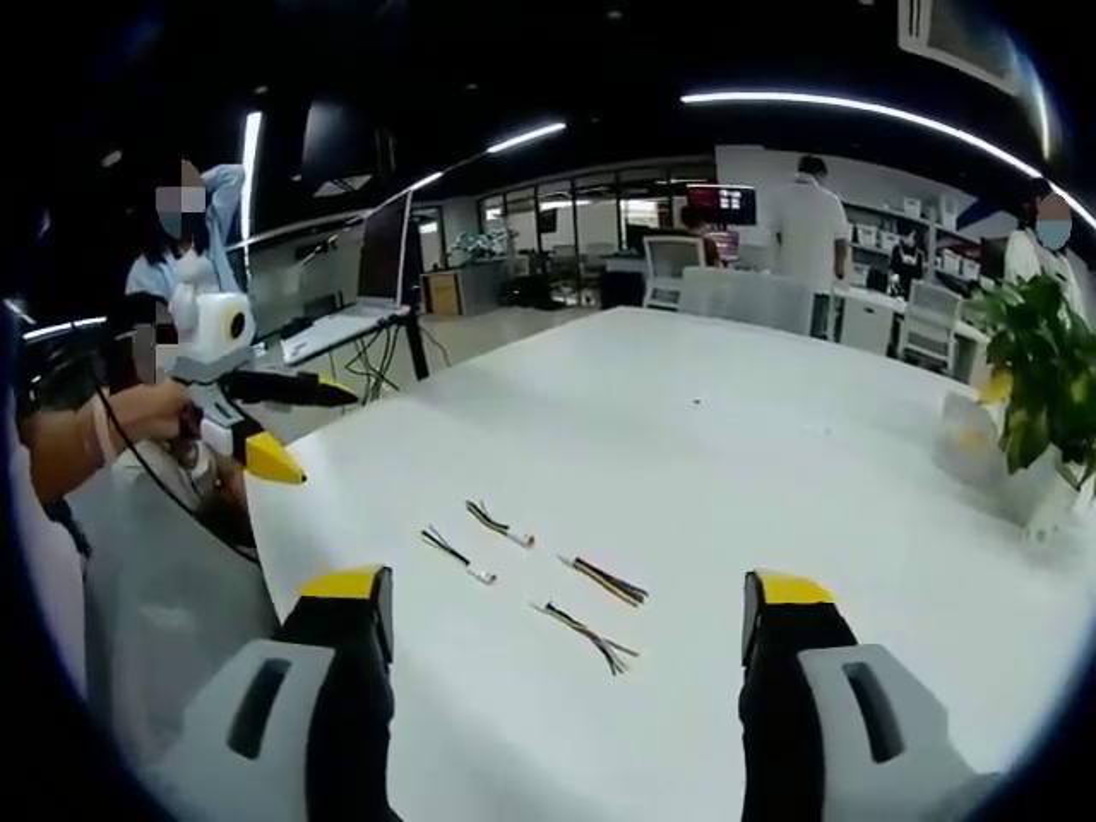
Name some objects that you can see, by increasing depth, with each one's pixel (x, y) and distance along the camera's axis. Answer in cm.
1. wire cable with connector: [612, 651]; 21.2 cm
2. wire cable with connector: [625, 591]; 25.8 cm
3. computer monitor: [384, 242]; 64.5 cm
4. white office chair: [737, 295]; 97.8 cm
5. white office chair: [667, 257]; 235.8 cm
6. computer monitor: [714, 204]; 277.1 cm
7. wooden cabinet: [440, 288]; 487.3 cm

